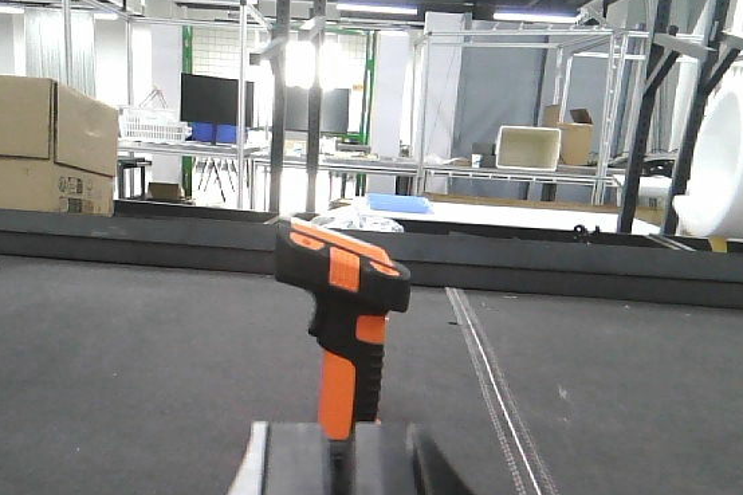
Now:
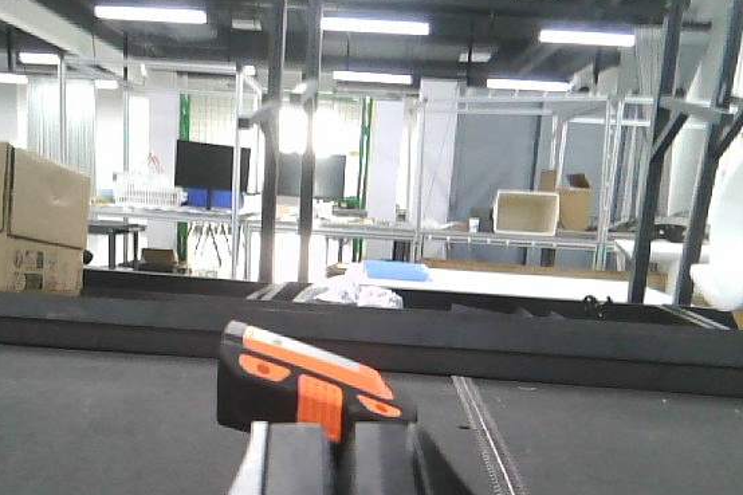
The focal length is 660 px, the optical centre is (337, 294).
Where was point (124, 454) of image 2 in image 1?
[177, 338]
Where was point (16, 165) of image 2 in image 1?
[59, 99]
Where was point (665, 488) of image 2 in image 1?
[612, 366]
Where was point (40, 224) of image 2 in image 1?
[79, 153]
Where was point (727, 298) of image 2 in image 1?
[703, 225]
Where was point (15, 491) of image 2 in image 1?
[99, 360]
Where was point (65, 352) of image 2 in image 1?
[109, 266]
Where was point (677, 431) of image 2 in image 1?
[633, 328]
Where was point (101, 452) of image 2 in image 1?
[159, 337]
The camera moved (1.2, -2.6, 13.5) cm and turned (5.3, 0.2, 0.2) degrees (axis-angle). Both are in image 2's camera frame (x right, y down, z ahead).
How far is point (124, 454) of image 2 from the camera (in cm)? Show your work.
In image 1: (177, 338)
Lens distortion: small
Corrected for the turn = (177, 338) rotated by (-5.3, -0.2, -0.2) degrees = (173, 401)
Disparity in y = 401 - 454 = -53 px
Pixels from centre = 401 - 294 = 107 px
Depth = (focal length · move down - pixels from centre · move ahead) / disparity = (660 · (-2.6) - 107 · 13.5) / (-53) = (-1716 - 1444.5) / (-53) = -3160.5 / (-53) = 59.6 cm
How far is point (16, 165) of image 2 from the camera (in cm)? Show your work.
In image 1: (59, 99)
Lens distortion: small
Corrected for the turn = (59, 99) rotated by (-5.3, -0.2, -0.2) degrees = (62, 165)
Disparity in x = 62 - 16 = 46 px
Pixels from centre = 62 - 337 = -275 px
Depth = (focal length · move right - pixels from centre · move ahead) / disparity = (660 · 1.2 - (-275) · 13.5) / 46 = (792 - (-3712.5)) / 46 = 4504.5 / 46 = 97.9 cm
